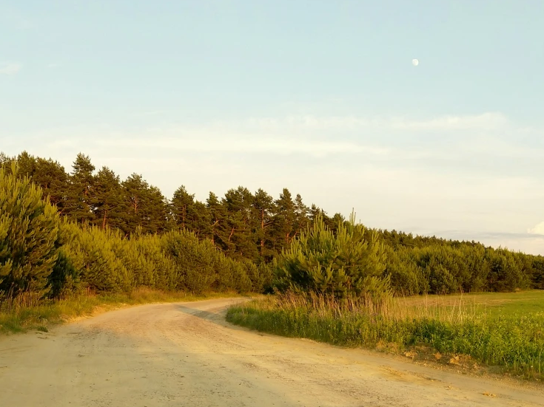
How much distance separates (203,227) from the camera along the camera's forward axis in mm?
79668

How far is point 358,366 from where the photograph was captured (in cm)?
1446

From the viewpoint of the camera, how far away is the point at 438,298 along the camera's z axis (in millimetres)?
36790

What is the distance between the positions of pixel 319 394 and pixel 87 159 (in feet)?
188

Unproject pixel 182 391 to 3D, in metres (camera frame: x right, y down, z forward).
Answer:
(-1.13, 2.30, 10.97)

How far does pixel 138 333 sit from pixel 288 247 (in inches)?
294

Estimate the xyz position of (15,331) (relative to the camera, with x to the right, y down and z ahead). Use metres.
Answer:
(-5.97, 3.00, 20.03)

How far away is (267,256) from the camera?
3244 inches

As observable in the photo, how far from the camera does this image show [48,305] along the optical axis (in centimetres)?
3047

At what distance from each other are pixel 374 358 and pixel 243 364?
2741 millimetres

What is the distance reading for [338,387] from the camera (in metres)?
11.9

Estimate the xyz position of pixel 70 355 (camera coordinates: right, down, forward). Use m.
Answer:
(-3.44, 2.63, 14.91)

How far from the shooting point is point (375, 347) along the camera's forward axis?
1770 cm

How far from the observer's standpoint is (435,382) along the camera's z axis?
509 inches

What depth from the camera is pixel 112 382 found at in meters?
11.7
